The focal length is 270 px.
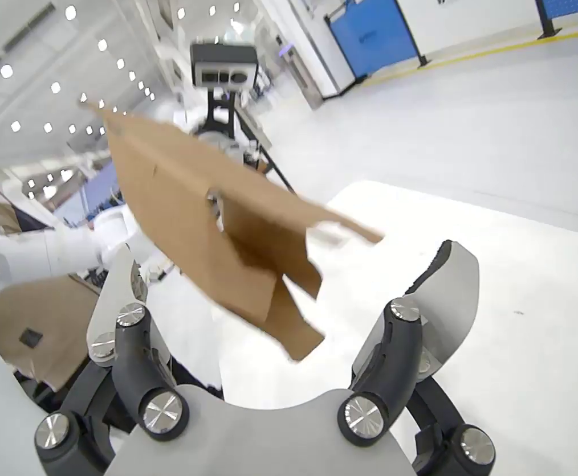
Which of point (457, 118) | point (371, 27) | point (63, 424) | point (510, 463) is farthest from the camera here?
point (371, 27)

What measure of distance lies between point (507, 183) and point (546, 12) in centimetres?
166.9

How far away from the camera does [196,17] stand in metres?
4.247

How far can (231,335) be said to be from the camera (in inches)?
26.66

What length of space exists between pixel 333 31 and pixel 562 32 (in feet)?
7.420

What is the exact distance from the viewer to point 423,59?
284.3 centimetres

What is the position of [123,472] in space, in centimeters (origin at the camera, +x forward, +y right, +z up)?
(5.0, -3.1, -4.4)

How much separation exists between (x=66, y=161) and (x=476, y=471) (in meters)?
5.847

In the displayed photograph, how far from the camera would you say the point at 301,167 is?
3039 mm

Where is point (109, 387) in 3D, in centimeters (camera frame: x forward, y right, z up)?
(8.0, -5.3, -4.5)

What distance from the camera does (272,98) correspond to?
15.082 ft

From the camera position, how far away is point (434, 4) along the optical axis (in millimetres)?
2349

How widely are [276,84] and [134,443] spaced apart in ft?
16.922

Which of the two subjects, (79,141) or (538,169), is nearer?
(538,169)

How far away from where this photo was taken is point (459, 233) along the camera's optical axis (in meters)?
0.489

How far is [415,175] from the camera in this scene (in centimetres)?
180.5

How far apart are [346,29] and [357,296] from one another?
366.0cm

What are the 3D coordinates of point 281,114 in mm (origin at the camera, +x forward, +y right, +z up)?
(4484, -170, 2008)

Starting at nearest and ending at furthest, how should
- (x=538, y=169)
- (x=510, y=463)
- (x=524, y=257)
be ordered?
1. (x=510, y=463)
2. (x=524, y=257)
3. (x=538, y=169)

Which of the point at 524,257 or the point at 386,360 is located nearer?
the point at 386,360

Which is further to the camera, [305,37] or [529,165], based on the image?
[305,37]

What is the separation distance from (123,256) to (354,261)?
533 millimetres

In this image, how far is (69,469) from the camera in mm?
59
